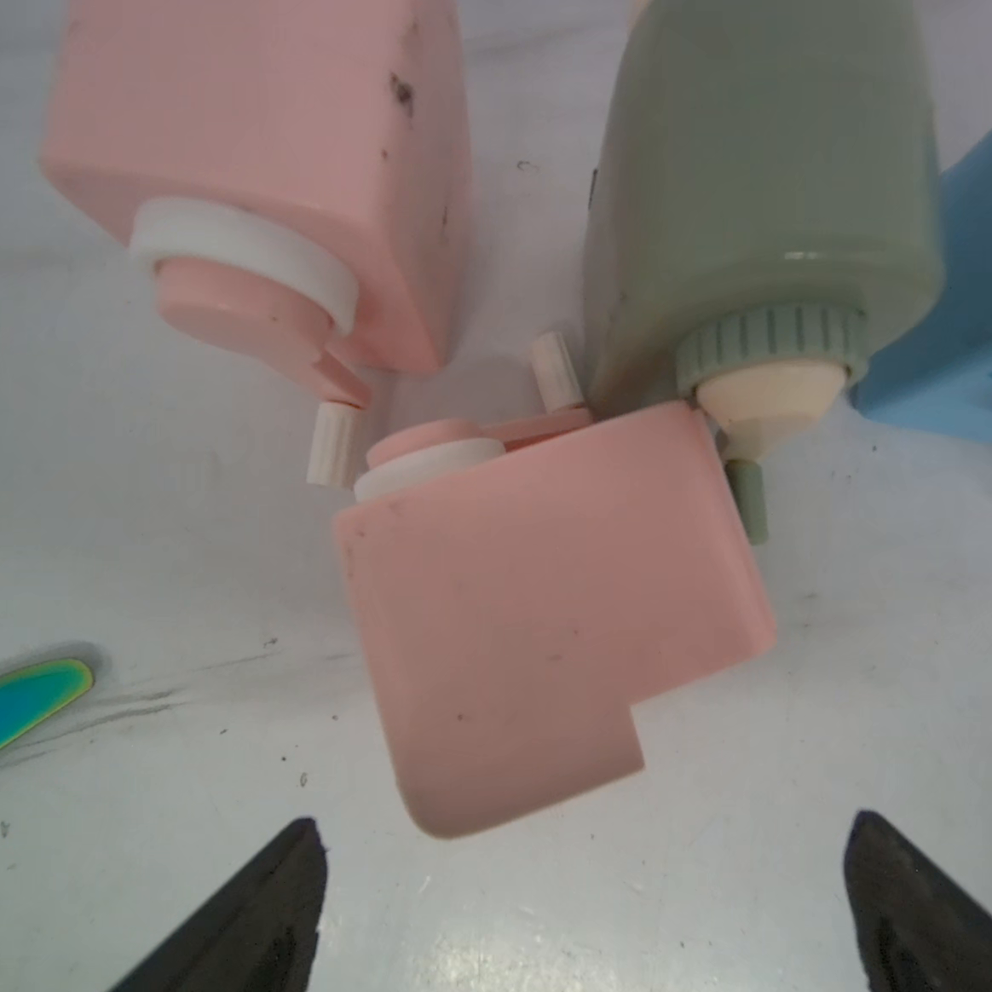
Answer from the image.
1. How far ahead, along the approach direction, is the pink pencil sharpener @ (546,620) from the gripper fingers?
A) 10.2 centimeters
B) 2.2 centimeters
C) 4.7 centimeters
B
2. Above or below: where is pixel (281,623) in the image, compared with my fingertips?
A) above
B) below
A
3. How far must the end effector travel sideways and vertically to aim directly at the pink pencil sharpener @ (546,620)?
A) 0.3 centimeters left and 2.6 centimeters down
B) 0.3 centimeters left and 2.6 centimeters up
B
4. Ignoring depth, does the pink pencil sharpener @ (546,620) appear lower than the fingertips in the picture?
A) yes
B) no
B
